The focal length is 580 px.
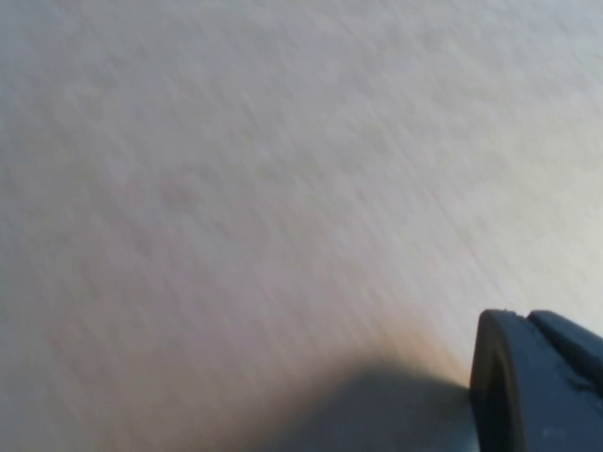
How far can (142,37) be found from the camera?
122 millimetres

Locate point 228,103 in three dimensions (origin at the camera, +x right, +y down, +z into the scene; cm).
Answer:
(-1.5, -2.6, 12.3)

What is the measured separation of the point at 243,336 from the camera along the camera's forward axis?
0.101 metres

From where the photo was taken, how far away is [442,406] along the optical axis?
0.110 metres

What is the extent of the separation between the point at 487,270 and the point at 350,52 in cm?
6.4

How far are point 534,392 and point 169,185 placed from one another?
70mm

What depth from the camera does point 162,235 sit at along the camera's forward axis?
10.3cm

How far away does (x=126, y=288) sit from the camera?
97mm

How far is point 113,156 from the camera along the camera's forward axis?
107 millimetres

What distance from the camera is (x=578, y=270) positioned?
144mm

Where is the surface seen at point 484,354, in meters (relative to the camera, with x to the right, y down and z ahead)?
(0.034, 0.024, 0.109)

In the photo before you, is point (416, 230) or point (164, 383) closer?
point (164, 383)

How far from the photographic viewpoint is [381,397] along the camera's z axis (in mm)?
106

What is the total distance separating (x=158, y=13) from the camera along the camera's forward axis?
0.127m

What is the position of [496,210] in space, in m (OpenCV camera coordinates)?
(0.047, -0.004, 0.142)

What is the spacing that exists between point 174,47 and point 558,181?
0.105 meters

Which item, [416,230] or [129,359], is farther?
[416,230]

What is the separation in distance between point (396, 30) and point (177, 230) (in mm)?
91

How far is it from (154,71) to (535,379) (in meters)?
0.091

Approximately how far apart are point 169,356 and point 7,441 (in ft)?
0.082
